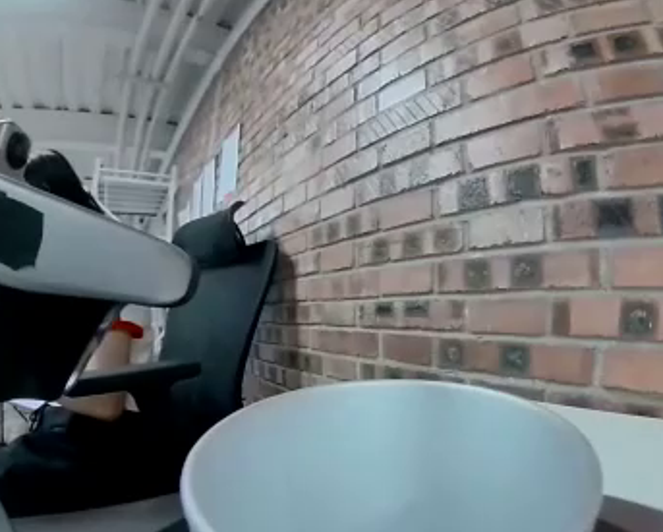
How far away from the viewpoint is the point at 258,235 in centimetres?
93.0

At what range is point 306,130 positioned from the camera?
75.6cm

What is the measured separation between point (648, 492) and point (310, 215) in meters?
0.740

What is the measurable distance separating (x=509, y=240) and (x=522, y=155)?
0.378ft

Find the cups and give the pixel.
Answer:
(391, 523)

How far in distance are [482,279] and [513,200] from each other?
113 millimetres

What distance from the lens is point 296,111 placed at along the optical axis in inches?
31.82

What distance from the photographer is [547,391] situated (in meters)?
0.264

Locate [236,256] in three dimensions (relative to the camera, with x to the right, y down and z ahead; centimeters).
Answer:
(-24.8, -2.9, 79.0)

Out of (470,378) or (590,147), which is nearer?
(590,147)

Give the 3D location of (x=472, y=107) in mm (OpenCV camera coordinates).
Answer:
(195, -247, 394)

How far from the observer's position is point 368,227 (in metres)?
0.545

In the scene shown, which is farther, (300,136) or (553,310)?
(300,136)

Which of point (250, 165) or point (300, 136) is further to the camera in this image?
point (250, 165)

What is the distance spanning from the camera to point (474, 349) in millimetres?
353

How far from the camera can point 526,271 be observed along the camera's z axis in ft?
1.017

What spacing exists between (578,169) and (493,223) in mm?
127

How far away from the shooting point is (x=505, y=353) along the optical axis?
318 mm
